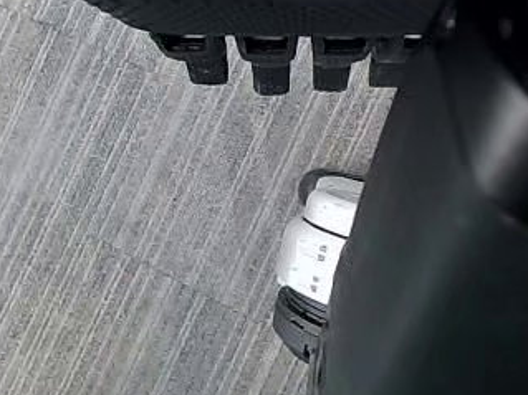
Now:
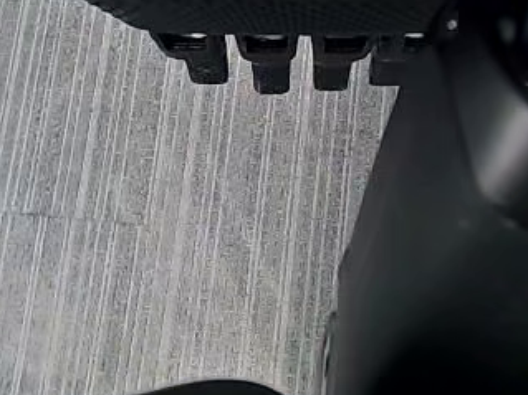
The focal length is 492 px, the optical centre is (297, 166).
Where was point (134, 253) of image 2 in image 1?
[136, 98]
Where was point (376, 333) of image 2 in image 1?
on the gripper
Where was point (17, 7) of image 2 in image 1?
out of view
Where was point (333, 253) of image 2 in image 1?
[337, 164]
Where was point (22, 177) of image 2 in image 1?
out of view
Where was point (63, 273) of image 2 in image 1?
[58, 94]
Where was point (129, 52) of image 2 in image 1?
out of view
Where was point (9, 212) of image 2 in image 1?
[19, 13]
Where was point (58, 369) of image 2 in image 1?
[27, 186]
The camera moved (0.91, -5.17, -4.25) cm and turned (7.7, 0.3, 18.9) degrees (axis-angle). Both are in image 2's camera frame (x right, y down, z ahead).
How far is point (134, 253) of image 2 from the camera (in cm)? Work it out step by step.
Match in image 1: (136, 98)
Lens distortion: small
Without the rotation = (136, 98) rotated by (-7.7, -0.3, -18.9) degrees = (131, 219)
Disparity in y = 219 − 253 = -34 px
Pixels from centre = 219 − 166 = 53 px
Depth = (focal length × move down − pixels from centre × move ahead) / disparity = (492 × (-5.17) − 53 × (-4.25)) / (-34) = (-2543.64 − (-225.25)) / (-34) = -2318.39 / (-34) = 68.2 cm
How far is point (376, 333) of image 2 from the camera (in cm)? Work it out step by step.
Match in image 1: it moves with the camera, so can't triangulate
Depth ≈ 6.5 cm
